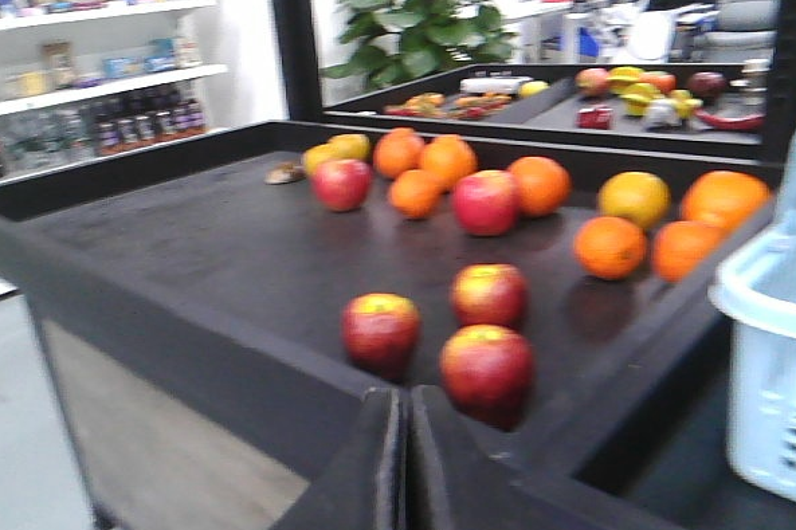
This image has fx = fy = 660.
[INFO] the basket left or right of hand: Right.
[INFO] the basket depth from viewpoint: 18 inches.
